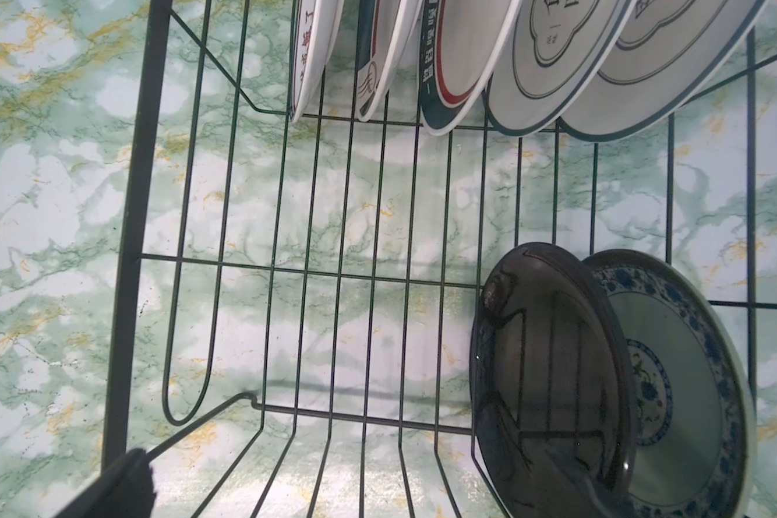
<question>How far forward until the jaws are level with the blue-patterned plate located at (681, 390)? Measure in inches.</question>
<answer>3.2 inches</answer>
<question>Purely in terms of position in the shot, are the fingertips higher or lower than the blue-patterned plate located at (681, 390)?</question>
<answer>lower</answer>
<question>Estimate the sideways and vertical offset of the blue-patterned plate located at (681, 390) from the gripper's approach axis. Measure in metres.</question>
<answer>0.170 metres right, 0.056 metres down</answer>
